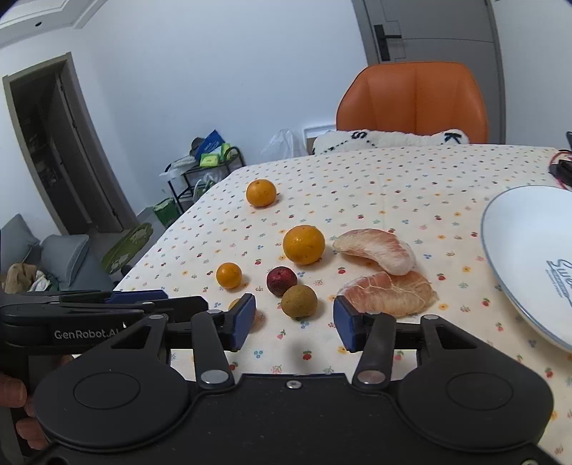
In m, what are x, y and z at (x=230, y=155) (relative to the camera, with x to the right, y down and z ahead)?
(-0.448, -0.572, 1.781)

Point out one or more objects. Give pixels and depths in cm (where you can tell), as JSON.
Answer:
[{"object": "open doorway", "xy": [54, 143]}, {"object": "grey sofa", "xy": [64, 258], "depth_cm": 106.0}]

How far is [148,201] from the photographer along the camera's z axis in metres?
2.495

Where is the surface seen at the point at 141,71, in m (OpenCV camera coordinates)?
(-1.258, -1.361, 1.622)

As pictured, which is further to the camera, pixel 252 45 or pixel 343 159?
pixel 252 45

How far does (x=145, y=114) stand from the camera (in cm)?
187.1

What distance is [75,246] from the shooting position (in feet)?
3.645

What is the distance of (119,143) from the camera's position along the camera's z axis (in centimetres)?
212.3

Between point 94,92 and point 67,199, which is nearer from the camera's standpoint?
point 94,92

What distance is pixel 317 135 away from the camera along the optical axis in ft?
5.328

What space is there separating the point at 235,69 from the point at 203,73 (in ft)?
0.829

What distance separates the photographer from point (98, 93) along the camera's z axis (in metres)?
1.804

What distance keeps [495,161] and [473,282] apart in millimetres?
283

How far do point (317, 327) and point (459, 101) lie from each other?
27.37 inches

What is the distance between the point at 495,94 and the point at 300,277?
1780 mm

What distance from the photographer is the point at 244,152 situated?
74.63 inches

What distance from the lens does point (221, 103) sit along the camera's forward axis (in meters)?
1.696

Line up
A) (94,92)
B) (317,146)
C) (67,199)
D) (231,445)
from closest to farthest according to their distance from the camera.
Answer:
(231,445) < (317,146) < (94,92) < (67,199)
